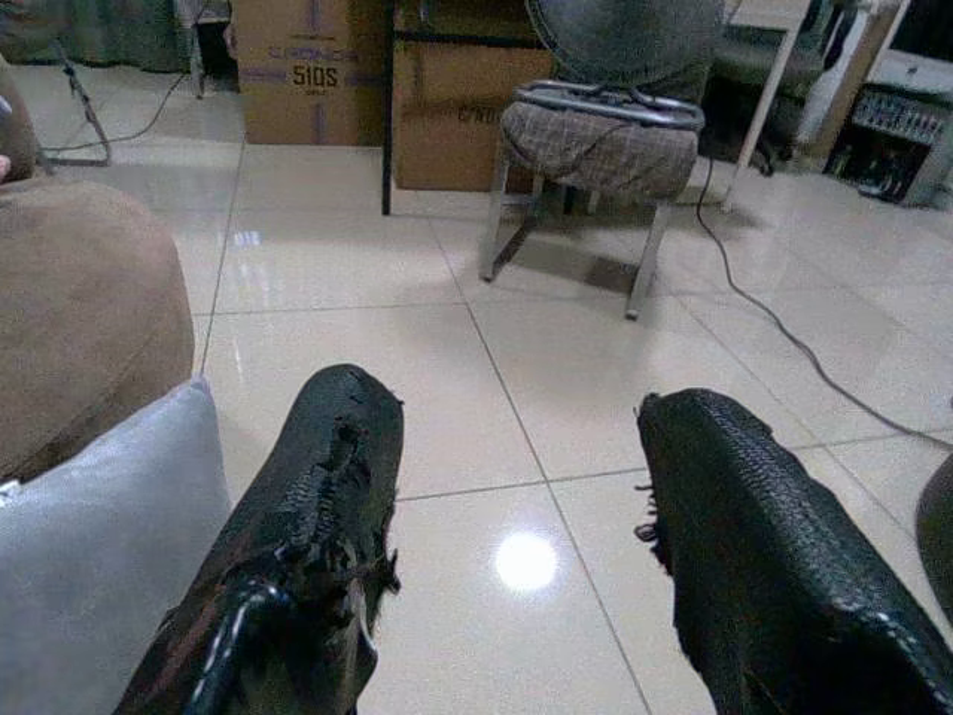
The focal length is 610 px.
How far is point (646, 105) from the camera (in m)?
1.374
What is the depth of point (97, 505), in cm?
42.3
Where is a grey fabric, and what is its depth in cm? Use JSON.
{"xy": [590, 152], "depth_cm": 119.7}
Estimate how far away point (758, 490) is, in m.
0.067
